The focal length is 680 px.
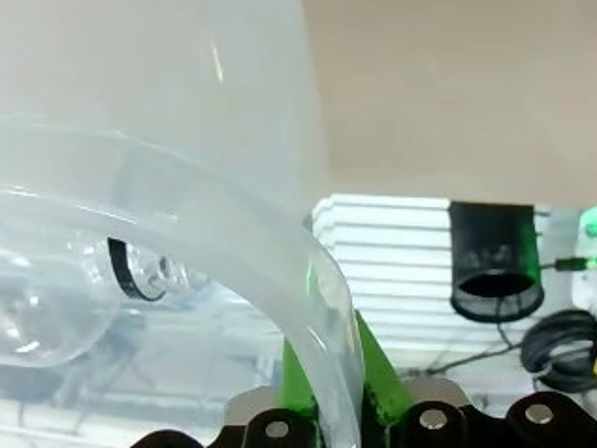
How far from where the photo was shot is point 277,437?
0.112 meters

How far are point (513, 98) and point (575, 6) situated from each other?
0.062 meters

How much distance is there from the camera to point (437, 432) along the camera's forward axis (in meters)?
0.109

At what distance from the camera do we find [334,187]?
40.3cm

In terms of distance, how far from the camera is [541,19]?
0.295m

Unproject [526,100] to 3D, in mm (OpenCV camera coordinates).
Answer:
(117, -63, 334)

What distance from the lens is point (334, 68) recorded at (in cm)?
33.4

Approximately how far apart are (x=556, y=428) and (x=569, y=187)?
30.0cm

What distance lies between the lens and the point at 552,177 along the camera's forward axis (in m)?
0.374

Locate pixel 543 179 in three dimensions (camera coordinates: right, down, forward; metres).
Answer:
(0.141, -0.025, 0.377)

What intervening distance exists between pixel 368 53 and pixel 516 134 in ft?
0.312

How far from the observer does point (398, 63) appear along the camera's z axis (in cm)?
32.5

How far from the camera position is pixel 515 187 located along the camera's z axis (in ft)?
1.264

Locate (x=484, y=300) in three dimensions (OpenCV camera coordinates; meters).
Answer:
(0.162, 0.067, 0.581)

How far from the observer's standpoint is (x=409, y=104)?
34.6 centimetres
